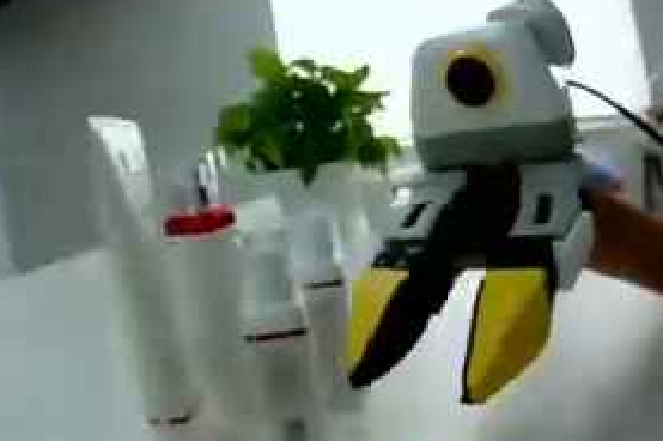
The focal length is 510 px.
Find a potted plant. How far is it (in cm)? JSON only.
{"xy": [300, 130], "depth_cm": 93.3}
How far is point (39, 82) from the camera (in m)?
3.321
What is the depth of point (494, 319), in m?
0.149
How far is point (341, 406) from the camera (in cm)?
27.8
